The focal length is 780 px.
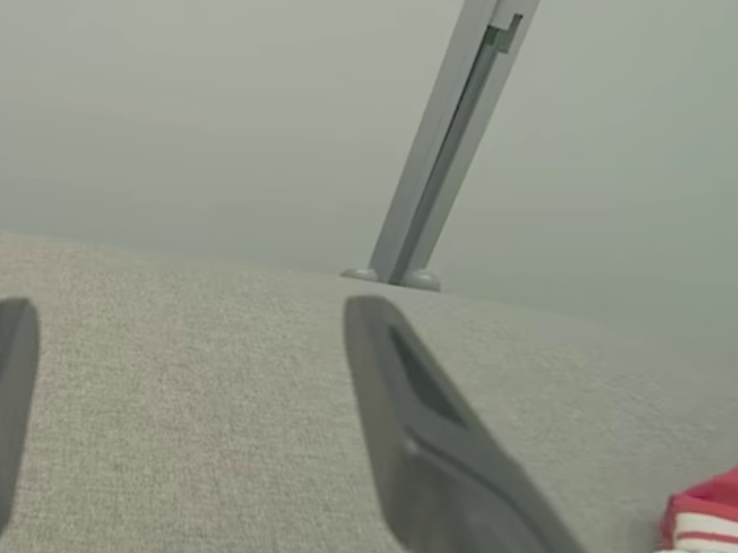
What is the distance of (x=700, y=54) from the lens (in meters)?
0.775

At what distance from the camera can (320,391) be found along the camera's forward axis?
0.335 meters

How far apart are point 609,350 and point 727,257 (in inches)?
19.50

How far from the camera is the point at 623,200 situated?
83.8 cm

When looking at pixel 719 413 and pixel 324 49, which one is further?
pixel 324 49

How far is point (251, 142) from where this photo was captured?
0.684 meters

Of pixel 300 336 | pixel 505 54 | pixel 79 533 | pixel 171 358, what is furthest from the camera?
pixel 505 54

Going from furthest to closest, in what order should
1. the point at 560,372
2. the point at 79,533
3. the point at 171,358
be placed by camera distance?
the point at 560,372
the point at 171,358
the point at 79,533

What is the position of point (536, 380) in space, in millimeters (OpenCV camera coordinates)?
(79, 50, 407)

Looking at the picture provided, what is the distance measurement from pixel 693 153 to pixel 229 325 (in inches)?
24.22

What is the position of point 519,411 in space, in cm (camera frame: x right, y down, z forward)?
(6.4, 6.0, 37.2)

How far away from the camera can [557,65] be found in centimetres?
74.3

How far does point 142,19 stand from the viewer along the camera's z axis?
60.1 centimetres

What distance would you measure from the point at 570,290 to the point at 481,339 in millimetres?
465

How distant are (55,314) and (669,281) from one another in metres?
0.734

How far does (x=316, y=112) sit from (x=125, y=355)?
1.371ft

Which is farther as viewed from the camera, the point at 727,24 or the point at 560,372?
the point at 727,24

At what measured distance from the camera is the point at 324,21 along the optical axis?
2.128ft

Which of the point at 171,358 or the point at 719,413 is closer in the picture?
the point at 171,358

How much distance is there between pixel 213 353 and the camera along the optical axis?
338 millimetres

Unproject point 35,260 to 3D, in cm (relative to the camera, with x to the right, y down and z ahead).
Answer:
(-16.5, -0.6, 36.8)

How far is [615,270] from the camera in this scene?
882mm

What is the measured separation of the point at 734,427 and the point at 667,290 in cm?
50.2
